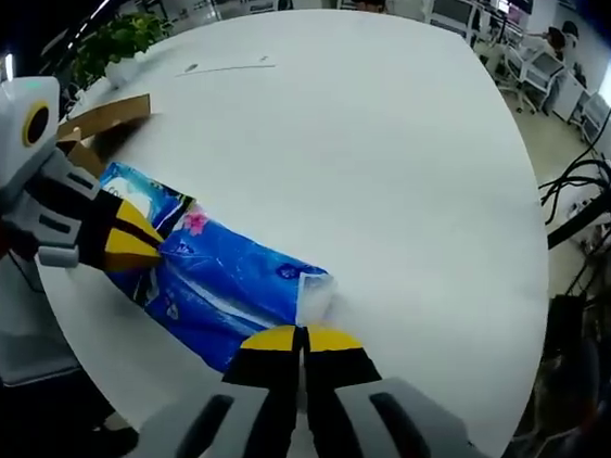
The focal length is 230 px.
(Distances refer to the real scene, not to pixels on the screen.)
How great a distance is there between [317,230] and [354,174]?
68mm

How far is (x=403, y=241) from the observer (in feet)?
0.58

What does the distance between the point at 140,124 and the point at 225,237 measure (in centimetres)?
38.1

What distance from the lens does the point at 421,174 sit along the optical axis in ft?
0.66

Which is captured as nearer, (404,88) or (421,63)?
(404,88)

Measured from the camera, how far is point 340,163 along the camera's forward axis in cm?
21.6

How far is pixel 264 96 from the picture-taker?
28.7 centimetres

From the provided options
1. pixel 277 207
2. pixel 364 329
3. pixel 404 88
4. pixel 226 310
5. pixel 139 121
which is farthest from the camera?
pixel 139 121

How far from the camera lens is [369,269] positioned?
0.555ft

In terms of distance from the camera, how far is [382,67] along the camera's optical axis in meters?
0.30

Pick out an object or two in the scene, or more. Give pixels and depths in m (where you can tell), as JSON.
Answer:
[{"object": "potted plant", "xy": [115, 45]}, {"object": "big white table", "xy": [386, 131], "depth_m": 0.230}, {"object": "brown cardboard shoe box", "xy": [104, 121]}]

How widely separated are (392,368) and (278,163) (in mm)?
211

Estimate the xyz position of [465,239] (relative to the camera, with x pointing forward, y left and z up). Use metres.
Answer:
(0.168, -0.143, -0.010)

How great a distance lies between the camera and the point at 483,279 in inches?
5.94

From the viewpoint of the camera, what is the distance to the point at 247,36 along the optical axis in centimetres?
46.5

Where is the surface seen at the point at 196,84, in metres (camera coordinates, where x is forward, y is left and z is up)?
(0.350, 0.215, 0.288)

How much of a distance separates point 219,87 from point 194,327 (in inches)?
14.82

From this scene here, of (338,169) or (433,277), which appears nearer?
(433,277)
